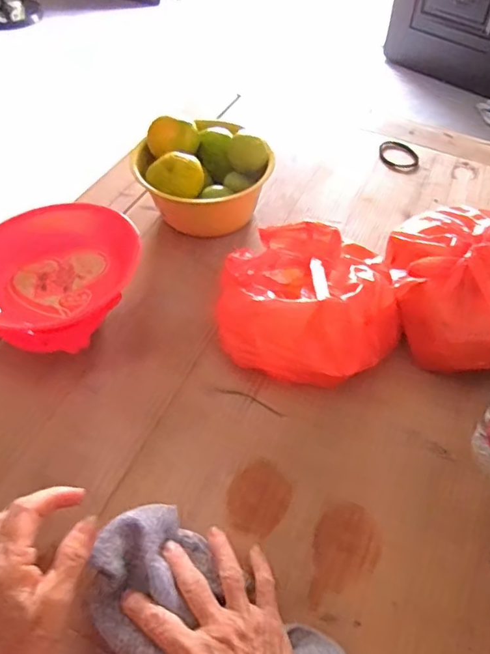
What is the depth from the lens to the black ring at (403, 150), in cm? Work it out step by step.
Opposite edges: (378, 152), (419, 159)
Actual span across the line of sight ≈ 7.1 cm
Span in the image = √((419 - 378)² + (159 - 152)²) = 42 px
Focal length ≈ 510 px
Distance from the camera = focal length × actual span / span in the image = 510 × 7.1 / 42 = 86.2 cm
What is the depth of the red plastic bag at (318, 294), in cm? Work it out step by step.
Opposite edges: (214, 313), (398, 315)
Actual span across the line of sight ≈ 21.3 cm
Span in the image = √((398 - 214)² + (315 - 313)²) = 184 px
Distance from the camera = focal length × actual span / span in the image = 510 × 21.3 / 184 = 59.0 cm
